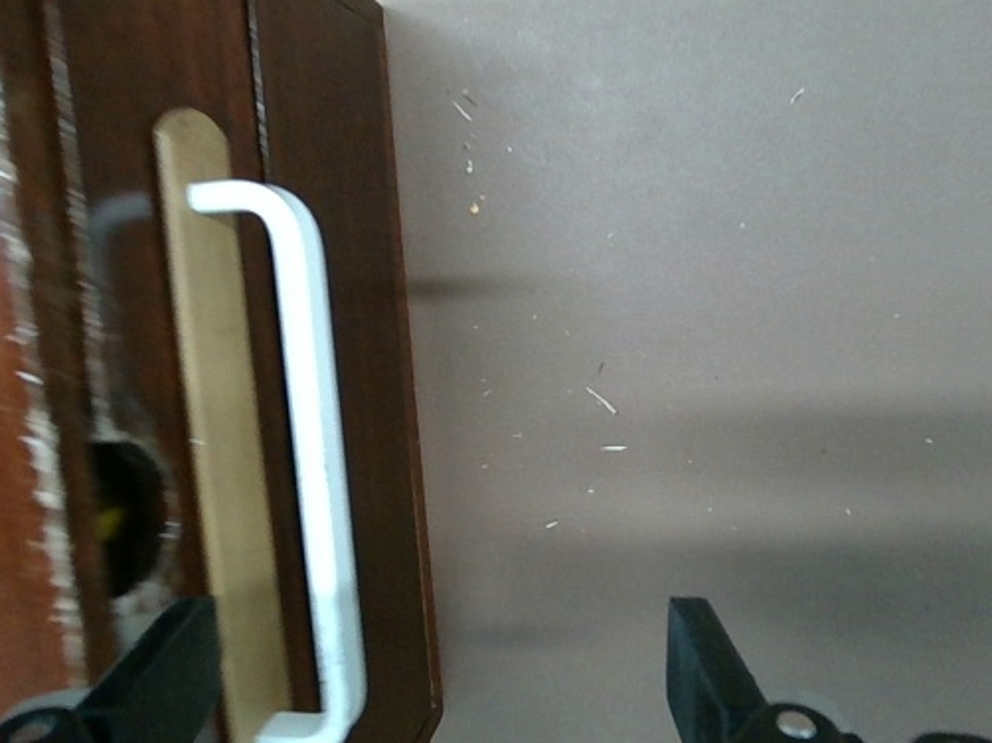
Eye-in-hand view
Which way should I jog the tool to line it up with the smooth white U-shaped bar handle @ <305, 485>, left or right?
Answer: left
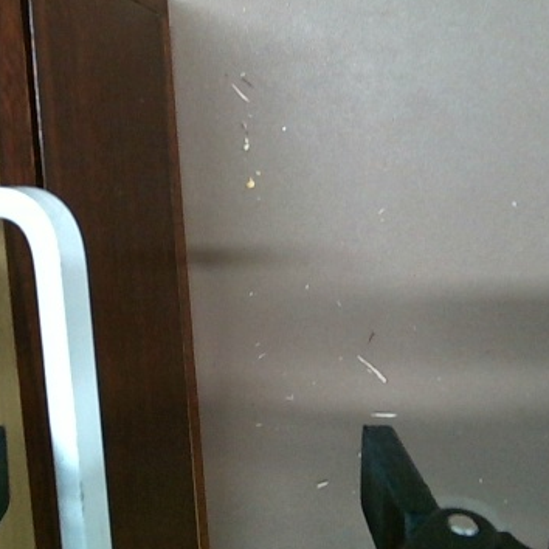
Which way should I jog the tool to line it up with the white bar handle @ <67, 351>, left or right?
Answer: left
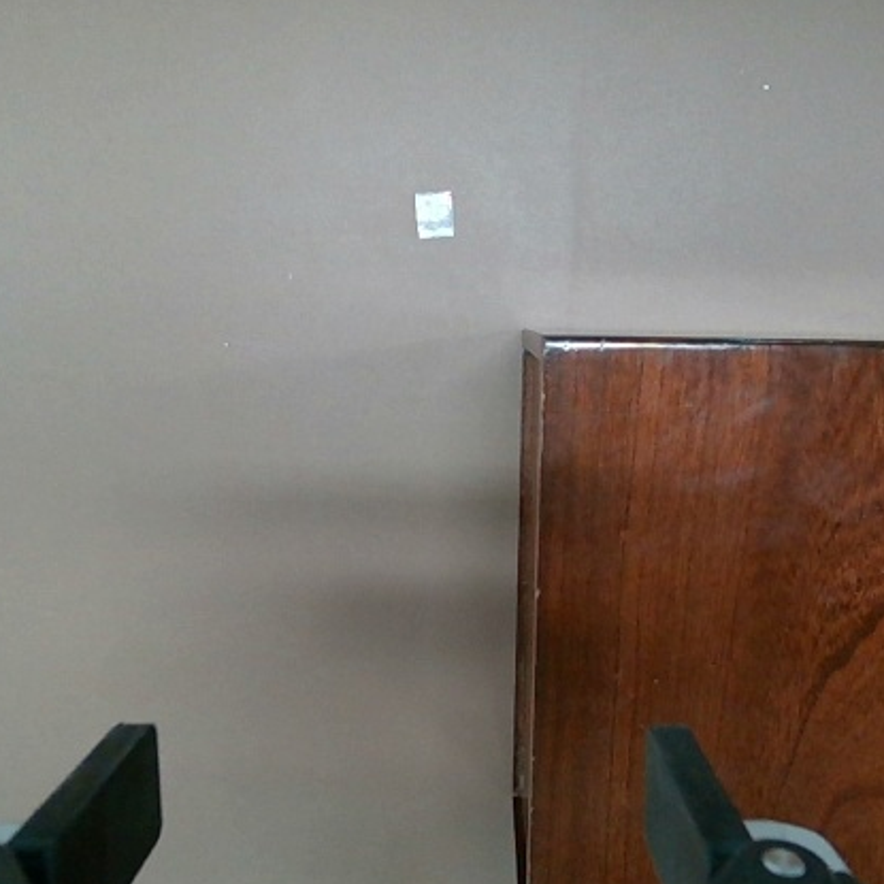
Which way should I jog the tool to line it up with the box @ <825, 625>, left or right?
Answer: right
